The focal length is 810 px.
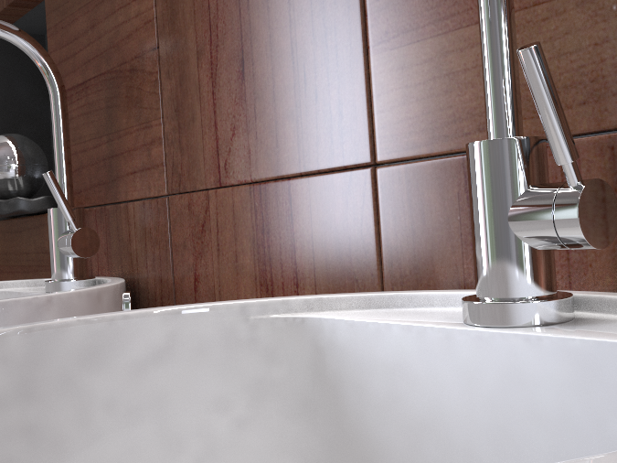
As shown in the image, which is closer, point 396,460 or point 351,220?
point 396,460

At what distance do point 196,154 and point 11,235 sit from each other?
584 millimetres

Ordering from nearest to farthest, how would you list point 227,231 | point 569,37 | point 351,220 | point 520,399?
1. point 520,399
2. point 569,37
3. point 351,220
4. point 227,231

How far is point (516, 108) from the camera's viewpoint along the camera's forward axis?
1.39 ft

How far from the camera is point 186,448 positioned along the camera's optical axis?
516 millimetres

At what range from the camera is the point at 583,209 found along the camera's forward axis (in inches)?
15.1

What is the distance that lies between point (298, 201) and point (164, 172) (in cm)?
23

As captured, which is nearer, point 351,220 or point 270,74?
point 351,220

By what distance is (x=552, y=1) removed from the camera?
46 cm

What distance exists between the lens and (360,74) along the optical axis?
23.2 inches

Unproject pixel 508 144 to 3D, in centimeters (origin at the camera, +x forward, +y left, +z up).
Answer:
(41, -10, 4)

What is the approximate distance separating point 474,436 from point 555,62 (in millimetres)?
212

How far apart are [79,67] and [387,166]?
1.86 ft

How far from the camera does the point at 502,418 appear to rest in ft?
1.32

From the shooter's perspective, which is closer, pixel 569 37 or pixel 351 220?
pixel 569 37

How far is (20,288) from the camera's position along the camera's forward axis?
1.02 metres

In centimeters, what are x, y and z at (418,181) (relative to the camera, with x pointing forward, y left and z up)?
(55, -7, 3)

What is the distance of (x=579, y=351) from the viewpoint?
0.37 m

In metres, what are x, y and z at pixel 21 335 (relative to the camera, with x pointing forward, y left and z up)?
(0.46, 0.16, -0.06)

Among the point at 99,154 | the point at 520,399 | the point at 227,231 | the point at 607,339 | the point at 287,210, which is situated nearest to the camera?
the point at 607,339

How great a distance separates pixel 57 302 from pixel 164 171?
184 millimetres

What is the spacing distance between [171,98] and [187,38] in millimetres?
66

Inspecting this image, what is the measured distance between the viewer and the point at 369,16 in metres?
0.58
